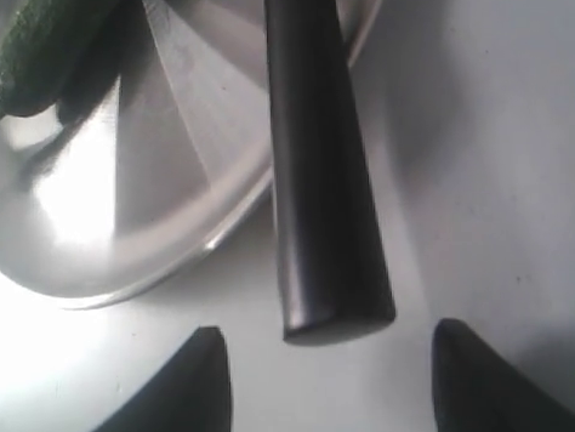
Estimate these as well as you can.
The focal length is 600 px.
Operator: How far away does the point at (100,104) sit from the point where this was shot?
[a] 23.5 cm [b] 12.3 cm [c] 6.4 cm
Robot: a
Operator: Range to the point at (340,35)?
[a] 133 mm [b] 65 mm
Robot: a
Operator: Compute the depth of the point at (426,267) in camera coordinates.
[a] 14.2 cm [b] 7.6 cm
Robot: a
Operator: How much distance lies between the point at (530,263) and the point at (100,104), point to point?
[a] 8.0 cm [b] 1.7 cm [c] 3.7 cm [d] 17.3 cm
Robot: d
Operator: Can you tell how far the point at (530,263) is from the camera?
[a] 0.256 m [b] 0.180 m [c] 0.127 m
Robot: c
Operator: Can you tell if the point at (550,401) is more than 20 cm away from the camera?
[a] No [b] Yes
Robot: a
